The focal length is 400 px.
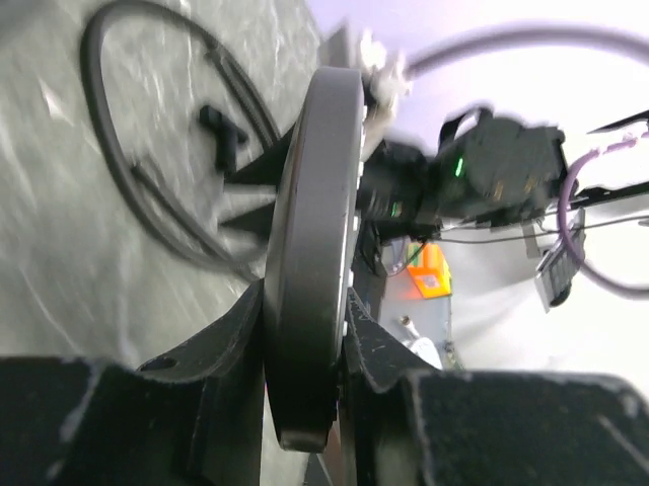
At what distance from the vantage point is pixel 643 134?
0.411 meters

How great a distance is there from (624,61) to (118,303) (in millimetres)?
947

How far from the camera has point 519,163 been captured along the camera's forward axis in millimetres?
247

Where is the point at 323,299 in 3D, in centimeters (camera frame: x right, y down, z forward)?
(0.0, 1.1, 8.3)

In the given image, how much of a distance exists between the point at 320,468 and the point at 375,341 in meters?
0.452

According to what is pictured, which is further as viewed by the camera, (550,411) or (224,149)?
(224,149)

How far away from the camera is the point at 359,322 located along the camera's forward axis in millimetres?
104

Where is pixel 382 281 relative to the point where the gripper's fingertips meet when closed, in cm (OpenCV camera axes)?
(12.0, 5.2, 61.3)

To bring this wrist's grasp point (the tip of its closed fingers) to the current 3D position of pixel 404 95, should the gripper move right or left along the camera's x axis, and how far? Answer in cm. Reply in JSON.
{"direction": "right", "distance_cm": 5.4}

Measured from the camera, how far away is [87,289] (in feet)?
0.928

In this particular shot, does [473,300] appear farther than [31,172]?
Yes

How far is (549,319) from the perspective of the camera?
1396 millimetres

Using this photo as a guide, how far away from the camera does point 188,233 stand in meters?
0.376

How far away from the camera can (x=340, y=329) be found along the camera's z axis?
8.6cm

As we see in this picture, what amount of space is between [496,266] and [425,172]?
111.4 centimetres

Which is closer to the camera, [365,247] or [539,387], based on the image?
[539,387]

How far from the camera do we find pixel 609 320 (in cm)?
129.7

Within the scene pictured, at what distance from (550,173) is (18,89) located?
0.360 metres

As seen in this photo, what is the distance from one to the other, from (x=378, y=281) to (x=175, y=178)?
1.520ft

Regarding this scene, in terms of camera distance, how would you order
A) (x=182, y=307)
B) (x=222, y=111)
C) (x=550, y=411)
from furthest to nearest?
(x=222, y=111) → (x=182, y=307) → (x=550, y=411)

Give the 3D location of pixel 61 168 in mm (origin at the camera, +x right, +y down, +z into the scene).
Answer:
(-190, -56, 285)

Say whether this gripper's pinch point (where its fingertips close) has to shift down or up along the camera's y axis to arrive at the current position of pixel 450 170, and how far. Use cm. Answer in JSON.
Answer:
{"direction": "up", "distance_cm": 6.7}

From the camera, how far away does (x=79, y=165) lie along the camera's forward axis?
0.297 metres

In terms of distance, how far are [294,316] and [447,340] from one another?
1.086m

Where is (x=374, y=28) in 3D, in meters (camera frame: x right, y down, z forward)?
(0.104, -0.437, 0.793)

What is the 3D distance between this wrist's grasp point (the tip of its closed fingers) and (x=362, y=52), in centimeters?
15.5

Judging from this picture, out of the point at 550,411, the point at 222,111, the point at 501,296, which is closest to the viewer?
the point at 550,411
